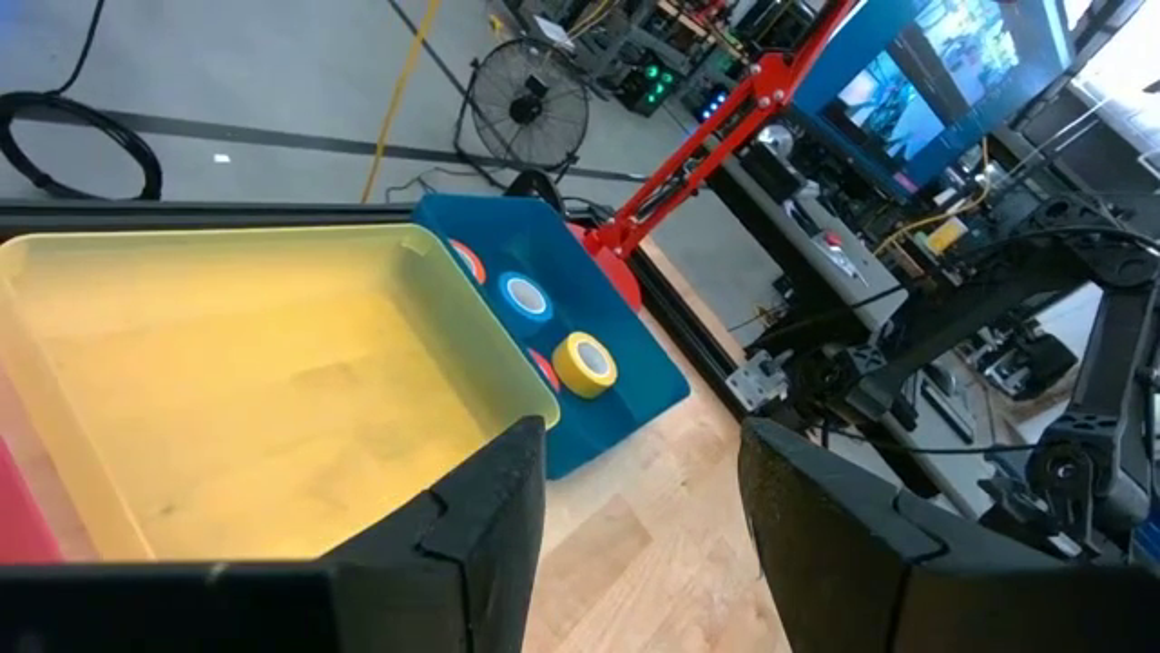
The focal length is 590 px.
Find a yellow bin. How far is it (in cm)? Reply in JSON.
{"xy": [263, 372], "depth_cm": 35.8}
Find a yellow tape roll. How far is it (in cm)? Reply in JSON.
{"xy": [582, 360], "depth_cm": 54.6}
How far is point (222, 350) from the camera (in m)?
0.349
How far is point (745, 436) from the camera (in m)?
0.101
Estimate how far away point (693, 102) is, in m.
4.907
